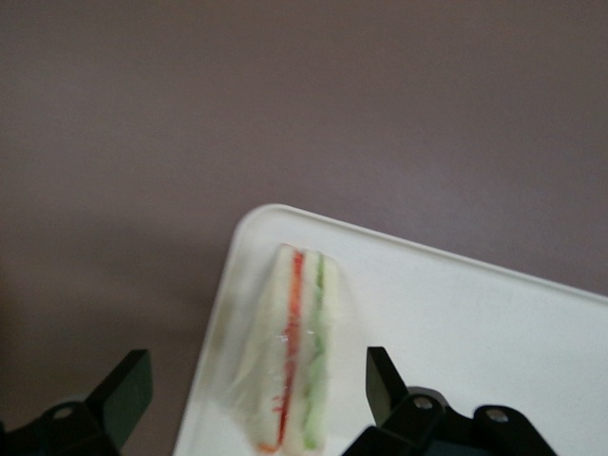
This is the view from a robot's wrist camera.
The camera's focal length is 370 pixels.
From the camera, how far is the sandwich near (293, 361), in millimetres?
about 286 mm

Find the distance between the point at (360, 299) and the sandwich near (293, 361). [millimetres]
about 73 mm

How far is the point at (258, 119) located from the point at (415, 76), in millimetres?
about 135 mm

Along the viewing direction, how far away is the point at (415, 76), in millimetres?
about 305 mm

Guess how far the point at (258, 119) is from the lens. [millimetres]
about 308 mm

Give the depth of the point at (327, 26) relative to the camera. [millimetres]
about 308 mm

What is the direct line distance between the point at (221, 242) and the point at (327, 26), in millimetres?
about 202 mm

Tell me how far into the scene the point at (221, 242) sits, measured from the camera. [millimetres]
about 308 mm

